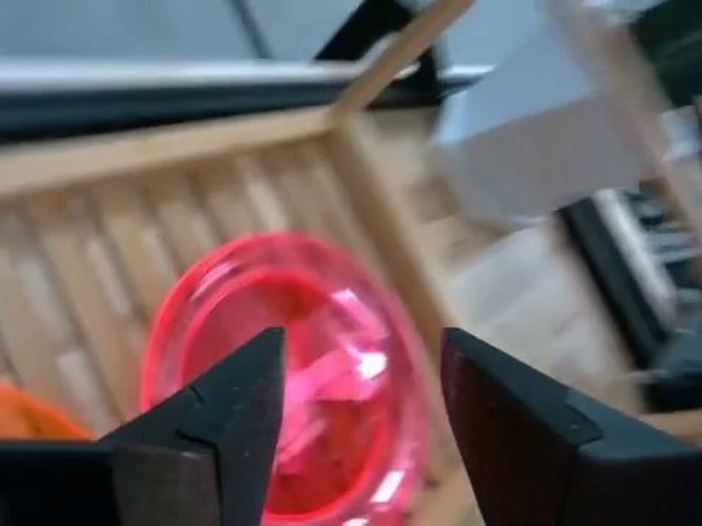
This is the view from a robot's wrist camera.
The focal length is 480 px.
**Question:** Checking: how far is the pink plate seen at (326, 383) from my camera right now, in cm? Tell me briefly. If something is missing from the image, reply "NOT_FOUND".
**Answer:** About 25.2 cm.

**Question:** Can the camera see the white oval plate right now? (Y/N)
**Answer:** N.

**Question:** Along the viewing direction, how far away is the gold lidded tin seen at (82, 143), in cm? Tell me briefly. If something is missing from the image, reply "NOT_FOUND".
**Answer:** NOT_FOUND

